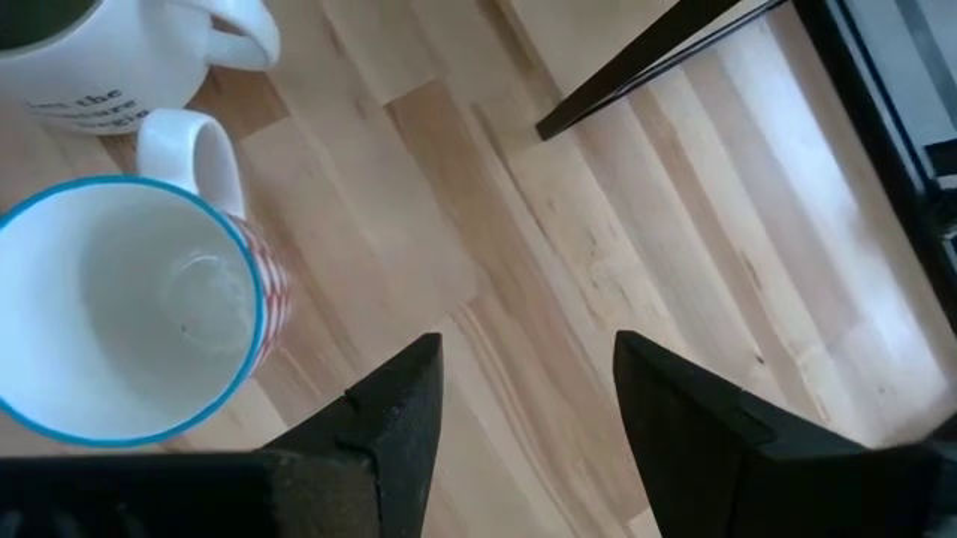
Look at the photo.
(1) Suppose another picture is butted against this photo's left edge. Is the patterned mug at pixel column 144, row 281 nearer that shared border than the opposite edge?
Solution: yes
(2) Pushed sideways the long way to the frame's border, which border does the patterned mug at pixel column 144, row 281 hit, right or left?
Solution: right
